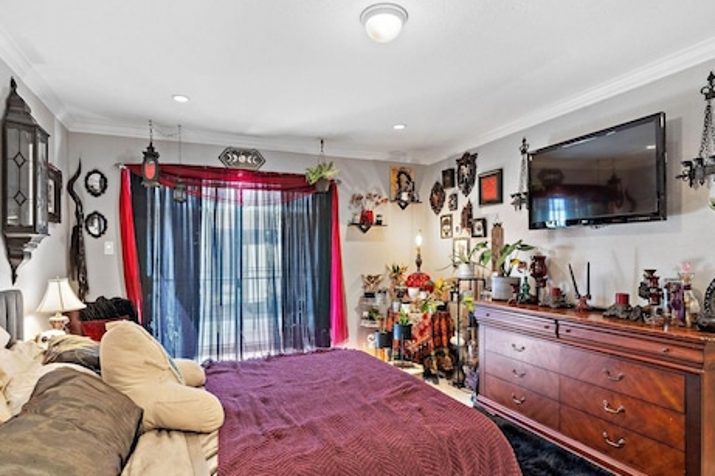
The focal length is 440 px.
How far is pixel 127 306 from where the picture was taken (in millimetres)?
3757

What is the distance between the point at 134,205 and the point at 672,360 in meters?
4.22

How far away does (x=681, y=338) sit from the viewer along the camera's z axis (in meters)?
2.23

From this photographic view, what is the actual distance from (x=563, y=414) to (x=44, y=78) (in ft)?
13.7

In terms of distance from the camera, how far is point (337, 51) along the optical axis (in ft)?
8.51

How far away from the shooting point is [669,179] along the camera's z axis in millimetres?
2809

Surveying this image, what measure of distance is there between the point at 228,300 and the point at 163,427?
273 centimetres

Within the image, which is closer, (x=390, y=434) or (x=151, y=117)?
(x=390, y=434)

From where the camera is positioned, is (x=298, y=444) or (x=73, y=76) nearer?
(x=298, y=444)

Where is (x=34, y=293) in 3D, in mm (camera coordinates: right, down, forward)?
(-2240, 388, 2965)

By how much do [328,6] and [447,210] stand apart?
322cm

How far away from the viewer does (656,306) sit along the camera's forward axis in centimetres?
274

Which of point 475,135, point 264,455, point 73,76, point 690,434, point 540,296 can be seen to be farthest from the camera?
point 475,135

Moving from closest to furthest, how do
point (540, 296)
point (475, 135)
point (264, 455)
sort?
point (264, 455)
point (540, 296)
point (475, 135)

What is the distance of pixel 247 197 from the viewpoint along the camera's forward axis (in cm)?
450

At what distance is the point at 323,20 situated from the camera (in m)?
2.24

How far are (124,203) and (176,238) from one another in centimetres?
54

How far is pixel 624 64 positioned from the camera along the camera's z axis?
9.33 feet

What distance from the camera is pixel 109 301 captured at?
12.3ft

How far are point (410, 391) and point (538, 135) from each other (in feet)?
8.77

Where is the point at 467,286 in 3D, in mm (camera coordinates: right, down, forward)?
(1165, 512, 4641)

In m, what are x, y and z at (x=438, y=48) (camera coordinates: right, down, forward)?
(0.47, -1.10, 2.58)

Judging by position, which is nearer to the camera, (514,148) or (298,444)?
(298,444)
